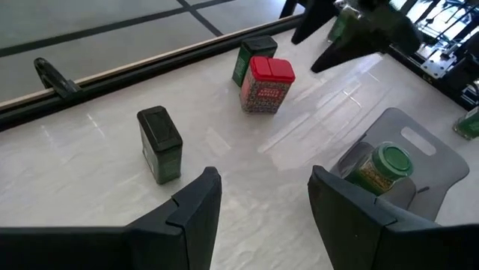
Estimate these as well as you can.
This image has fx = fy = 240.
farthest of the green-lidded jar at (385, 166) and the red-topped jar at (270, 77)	red-topped jar
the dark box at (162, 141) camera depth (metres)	0.25
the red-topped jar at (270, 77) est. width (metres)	0.07
